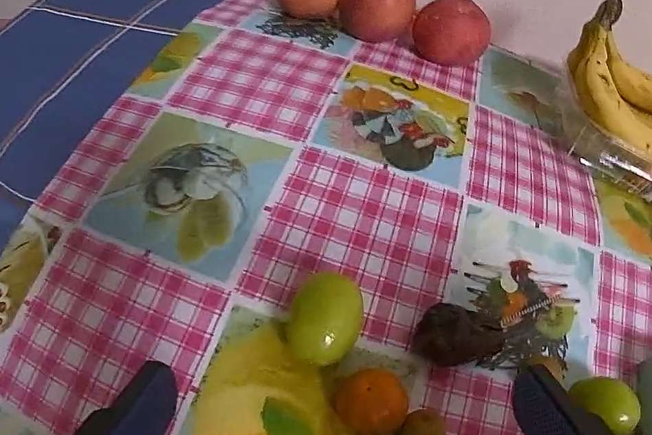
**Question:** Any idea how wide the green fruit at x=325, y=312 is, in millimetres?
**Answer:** Approx. 38 millimetres.

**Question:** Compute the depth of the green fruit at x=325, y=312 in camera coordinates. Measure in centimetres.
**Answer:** Approx. 21.1 centimetres.

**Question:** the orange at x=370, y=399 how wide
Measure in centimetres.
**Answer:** Approx. 3.8 centimetres.

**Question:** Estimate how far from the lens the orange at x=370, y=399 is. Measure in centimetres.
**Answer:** Approx. 19.9 centimetres.

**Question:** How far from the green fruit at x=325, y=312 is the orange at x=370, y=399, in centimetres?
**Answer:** Approx. 5.0 centimetres.

